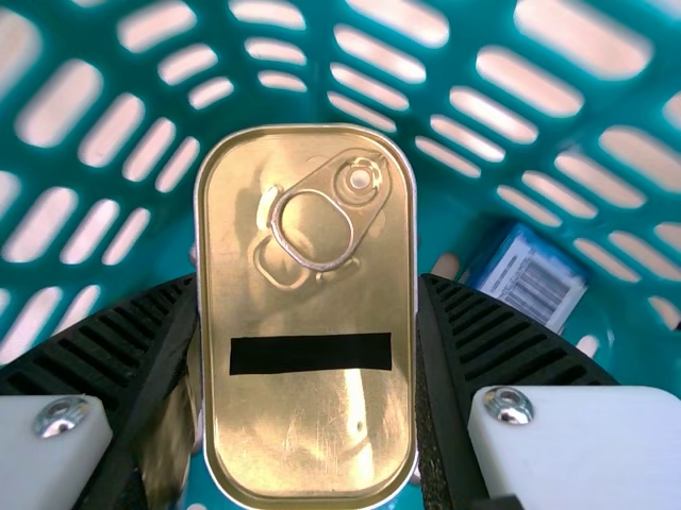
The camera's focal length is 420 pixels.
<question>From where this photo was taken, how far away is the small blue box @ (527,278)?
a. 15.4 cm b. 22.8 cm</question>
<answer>a</answer>
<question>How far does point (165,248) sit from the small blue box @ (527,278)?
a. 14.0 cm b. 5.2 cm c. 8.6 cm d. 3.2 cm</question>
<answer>a</answer>
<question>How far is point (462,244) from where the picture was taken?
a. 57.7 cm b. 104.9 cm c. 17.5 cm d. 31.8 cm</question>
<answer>c</answer>
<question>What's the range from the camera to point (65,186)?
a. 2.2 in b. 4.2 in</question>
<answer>b</answer>
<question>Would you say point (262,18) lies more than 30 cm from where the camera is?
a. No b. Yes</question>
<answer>a</answer>
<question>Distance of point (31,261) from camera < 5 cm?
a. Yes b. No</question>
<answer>b</answer>
